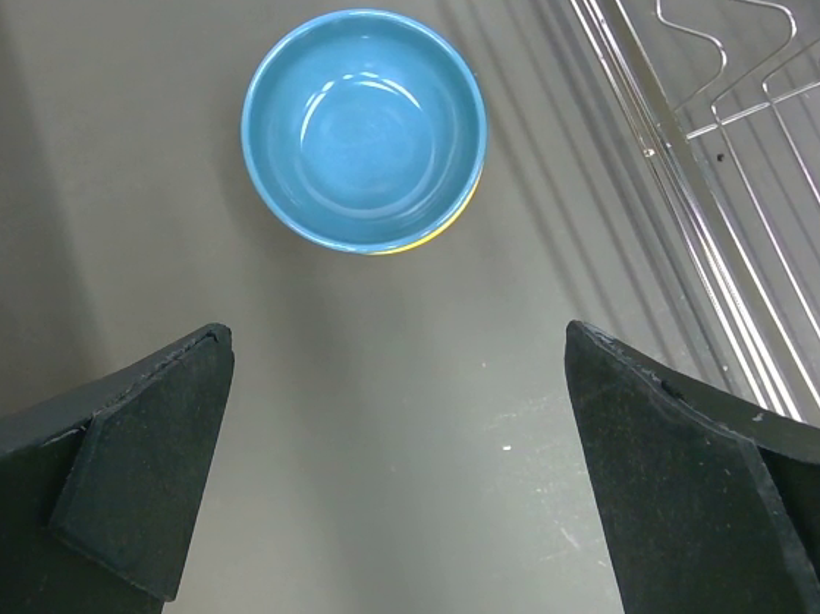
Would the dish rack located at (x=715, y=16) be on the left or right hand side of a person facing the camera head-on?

left

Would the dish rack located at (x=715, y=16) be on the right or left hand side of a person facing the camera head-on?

left

